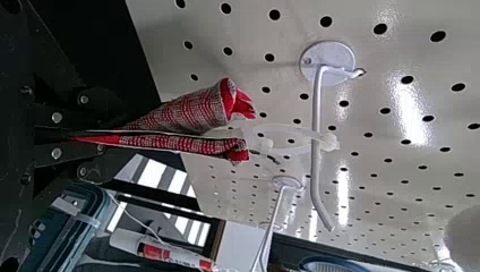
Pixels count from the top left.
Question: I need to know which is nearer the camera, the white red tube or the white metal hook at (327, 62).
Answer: white metal hook

